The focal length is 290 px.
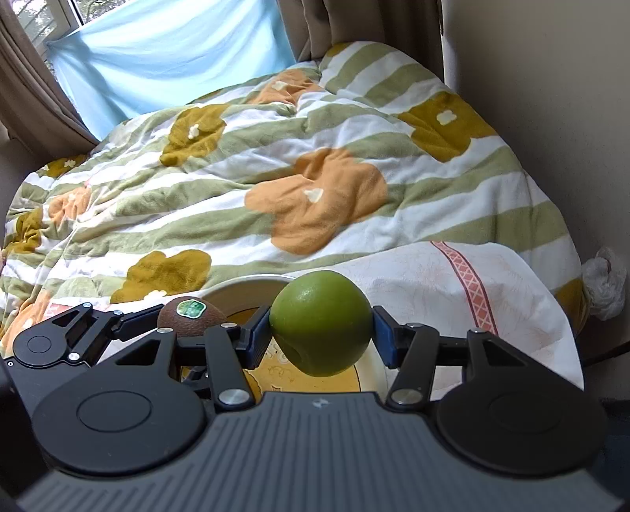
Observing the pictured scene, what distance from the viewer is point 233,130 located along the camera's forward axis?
687 millimetres

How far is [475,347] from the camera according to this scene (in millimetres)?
77

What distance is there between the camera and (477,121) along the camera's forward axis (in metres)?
0.561

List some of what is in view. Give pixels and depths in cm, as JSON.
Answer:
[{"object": "round green fruit", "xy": [321, 323], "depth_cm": 11.5}, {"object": "kiwi", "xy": [189, 315], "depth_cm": 16.2}]

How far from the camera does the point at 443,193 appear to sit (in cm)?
50.5

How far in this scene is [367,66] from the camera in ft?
2.504

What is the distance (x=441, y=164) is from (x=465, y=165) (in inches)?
2.08

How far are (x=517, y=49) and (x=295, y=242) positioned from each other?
79.6 centimetres

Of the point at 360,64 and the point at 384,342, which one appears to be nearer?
the point at 384,342

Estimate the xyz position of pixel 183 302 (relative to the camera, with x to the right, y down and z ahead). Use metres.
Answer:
(-0.086, 0.039, 0.172)

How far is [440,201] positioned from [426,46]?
873 mm

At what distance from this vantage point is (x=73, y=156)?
3.575 ft

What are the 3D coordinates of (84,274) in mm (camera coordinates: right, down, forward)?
(-666, 92, 638)

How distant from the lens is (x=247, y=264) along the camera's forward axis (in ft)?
1.669

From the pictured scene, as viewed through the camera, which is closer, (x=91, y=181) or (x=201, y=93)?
(x=91, y=181)

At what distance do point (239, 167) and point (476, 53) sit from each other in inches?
34.10

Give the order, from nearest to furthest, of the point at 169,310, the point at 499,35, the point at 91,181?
the point at 169,310 < the point at 499,35 < the point at 91,181

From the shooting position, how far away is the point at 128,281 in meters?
0.575
